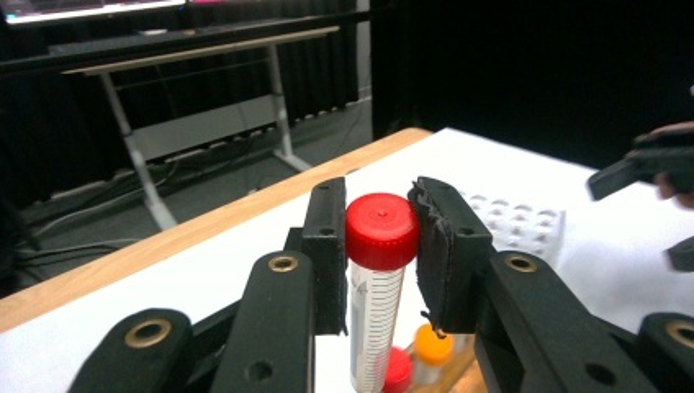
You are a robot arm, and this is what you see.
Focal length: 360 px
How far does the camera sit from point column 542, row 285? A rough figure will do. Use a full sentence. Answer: The distance between the lens and point column 542, row 285 is 64 mm.
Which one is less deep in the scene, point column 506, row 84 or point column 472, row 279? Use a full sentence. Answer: In the comparison between point column 506, row 84 and point column 472, row 279, the closer to the camera is point column 472, row 279.
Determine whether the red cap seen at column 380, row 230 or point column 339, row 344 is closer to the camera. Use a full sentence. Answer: Of the red cap seen at column 380, row 230 and point column 339, row 344, nearest the camera position is the red cap seen at column 380, row 230.
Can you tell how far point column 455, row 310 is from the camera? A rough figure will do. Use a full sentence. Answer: Point column 455, row 310 has a depth from the camera of 80 mm.
